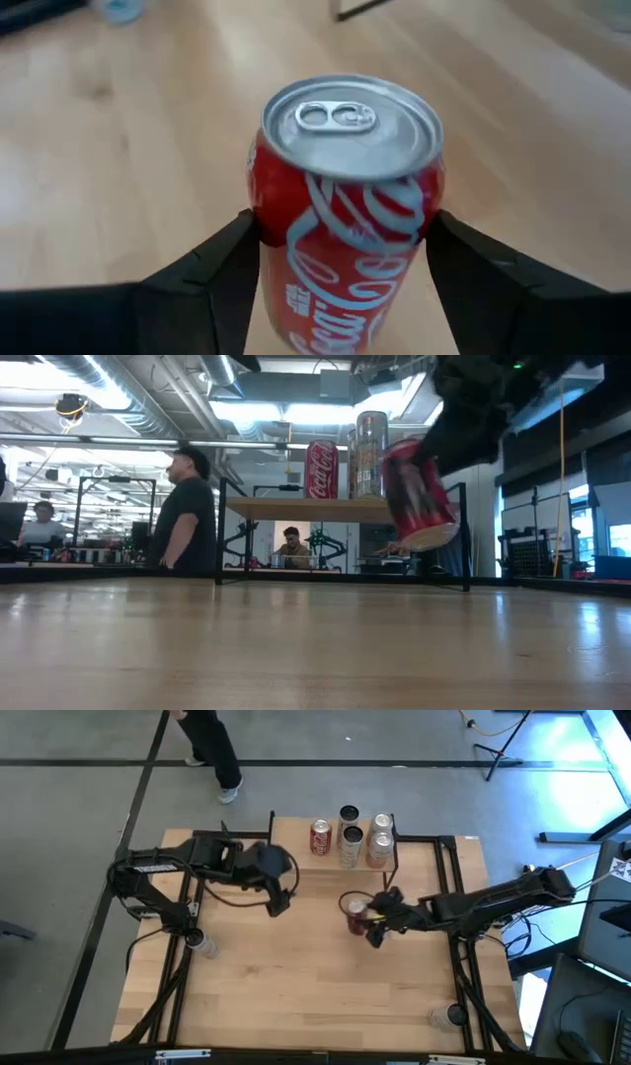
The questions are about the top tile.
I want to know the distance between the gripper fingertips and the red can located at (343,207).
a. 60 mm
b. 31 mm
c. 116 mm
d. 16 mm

b.

